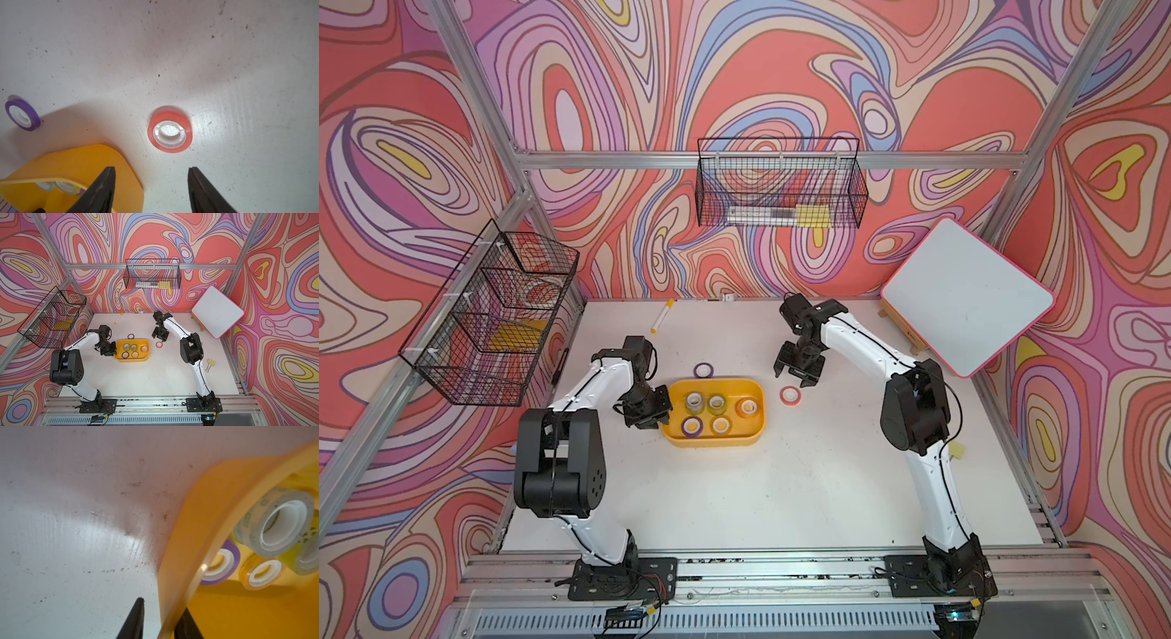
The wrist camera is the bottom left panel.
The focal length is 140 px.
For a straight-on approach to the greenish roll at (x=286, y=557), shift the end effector 113 millimeters to the right and 13 millimeters up.
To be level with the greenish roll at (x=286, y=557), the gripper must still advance 34 millimeters.
